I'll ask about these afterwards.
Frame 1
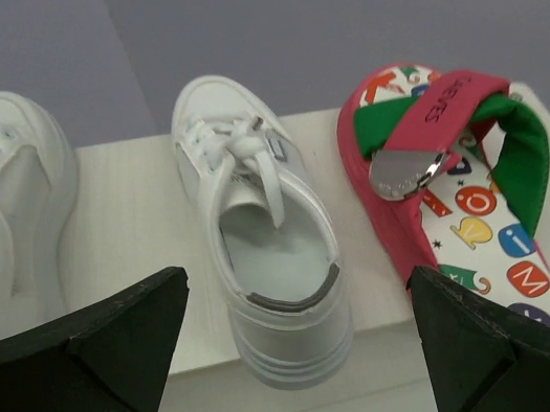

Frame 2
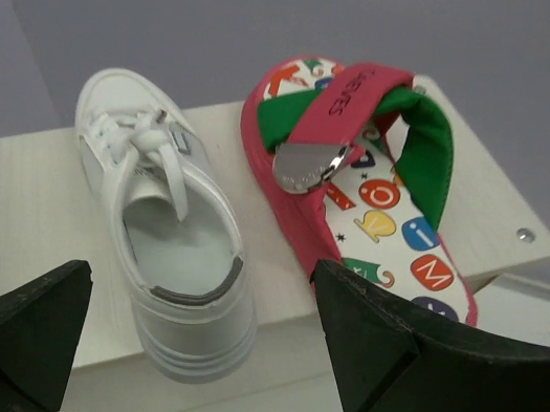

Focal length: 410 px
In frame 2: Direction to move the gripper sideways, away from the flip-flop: left.
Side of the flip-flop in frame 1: right.
